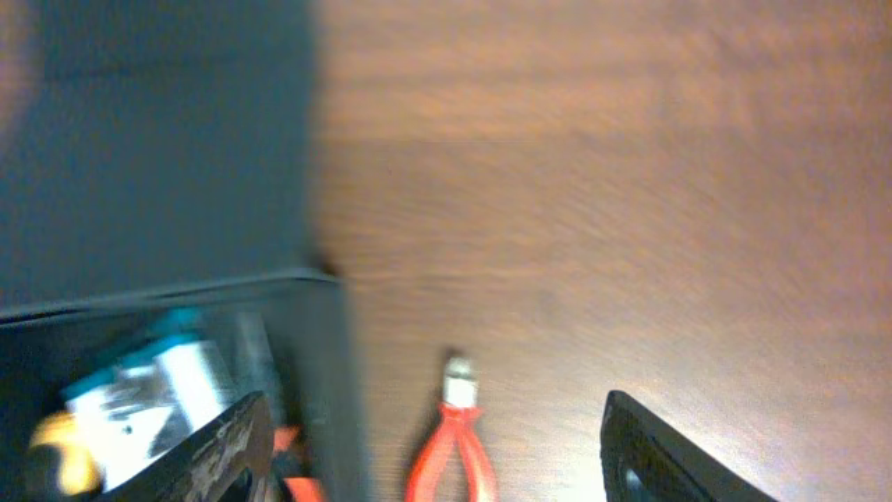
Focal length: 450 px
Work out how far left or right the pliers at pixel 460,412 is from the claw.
Right by 1.1 centimetres.

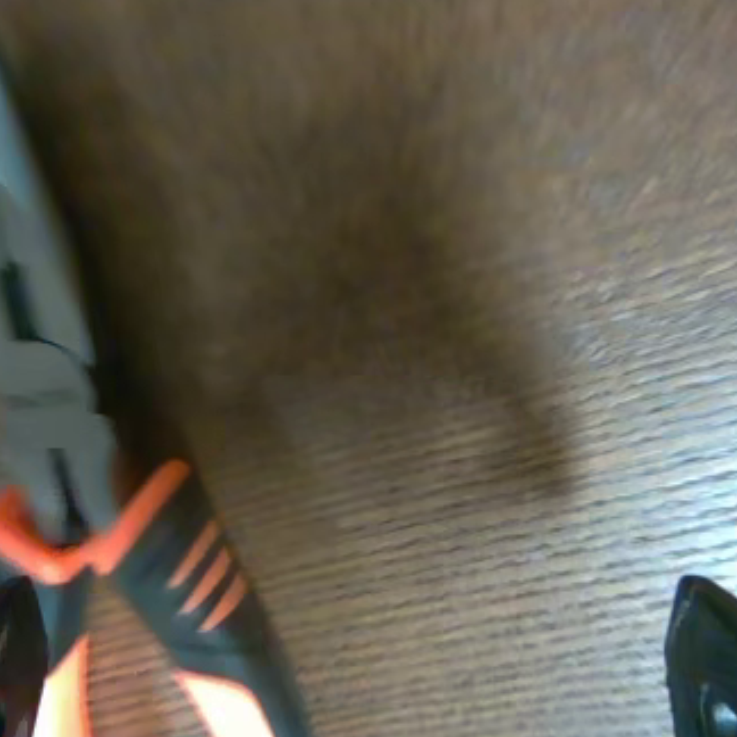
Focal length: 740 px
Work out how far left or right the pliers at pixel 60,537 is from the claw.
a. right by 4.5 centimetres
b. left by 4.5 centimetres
b

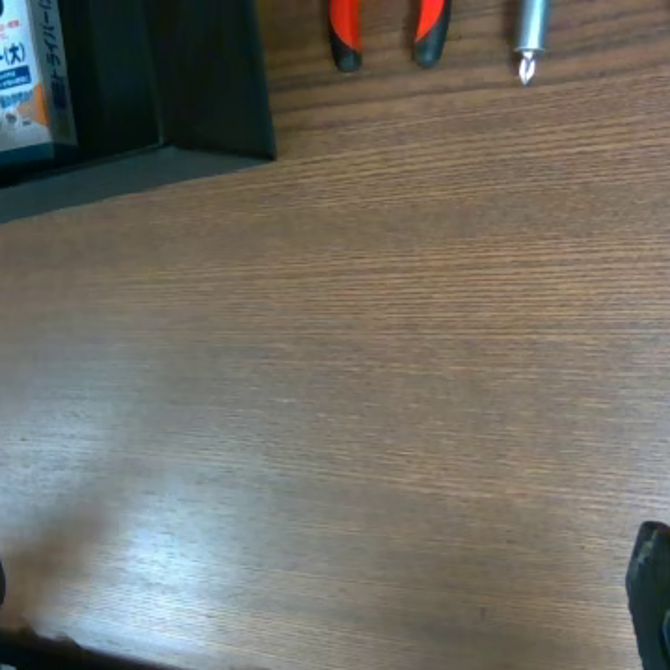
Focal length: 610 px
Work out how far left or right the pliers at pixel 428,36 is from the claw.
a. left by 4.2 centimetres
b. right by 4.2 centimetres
b

